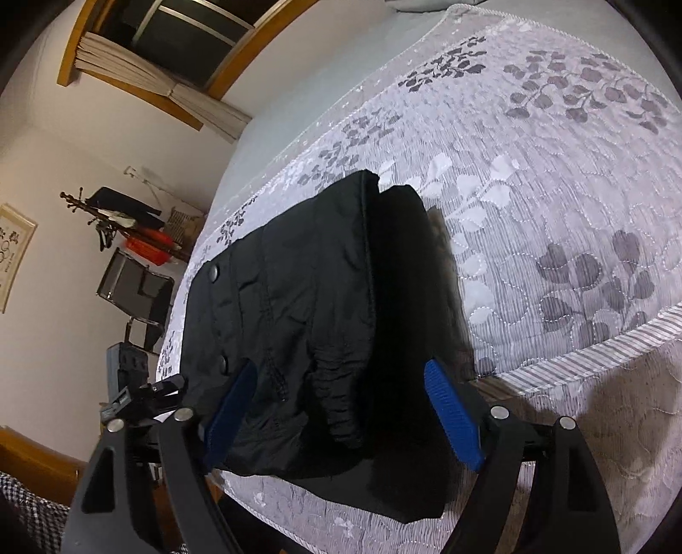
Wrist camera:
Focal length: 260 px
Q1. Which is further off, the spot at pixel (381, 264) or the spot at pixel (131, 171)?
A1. spot at pixel (131, 171)

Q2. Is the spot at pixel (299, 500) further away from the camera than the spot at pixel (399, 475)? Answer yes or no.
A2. Yes.

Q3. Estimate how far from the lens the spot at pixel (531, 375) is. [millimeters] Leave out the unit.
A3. 111

